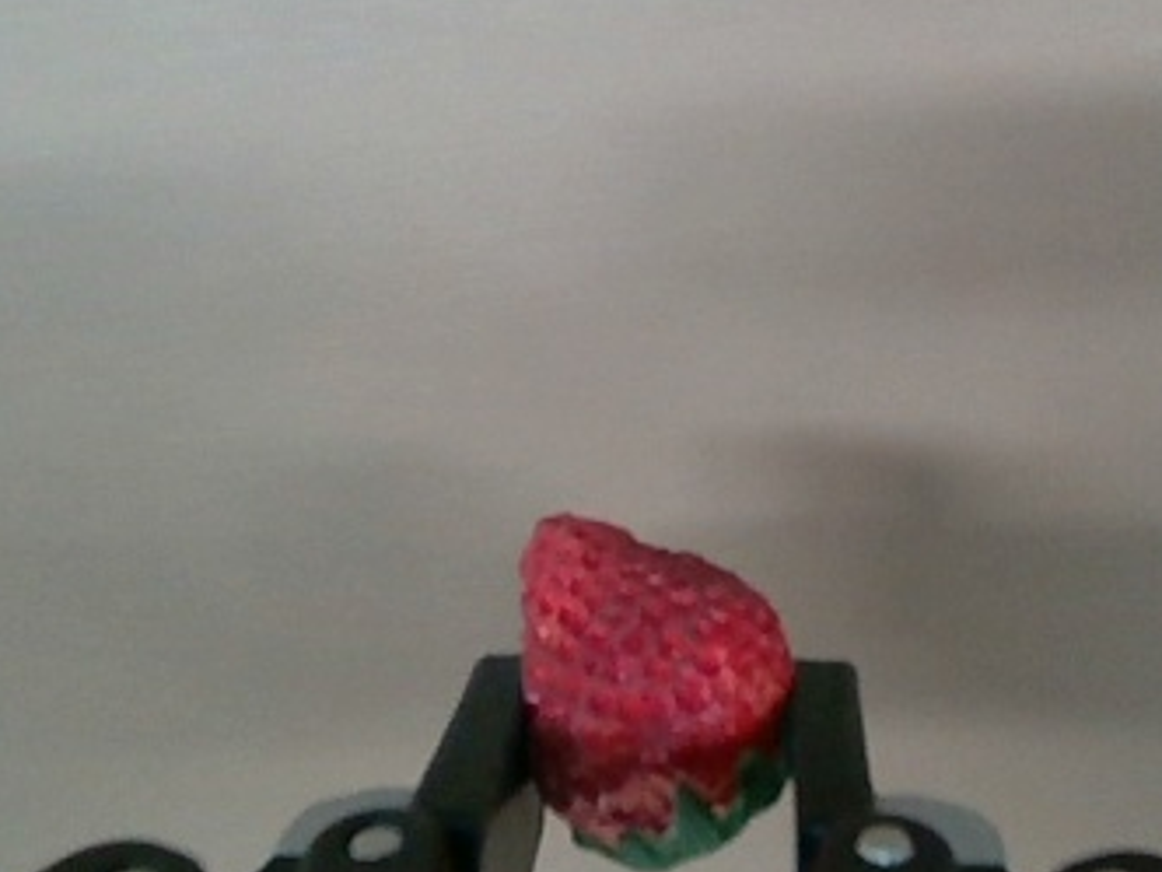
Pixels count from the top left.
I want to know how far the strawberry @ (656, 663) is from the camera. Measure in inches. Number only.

6

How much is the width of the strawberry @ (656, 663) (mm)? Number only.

28

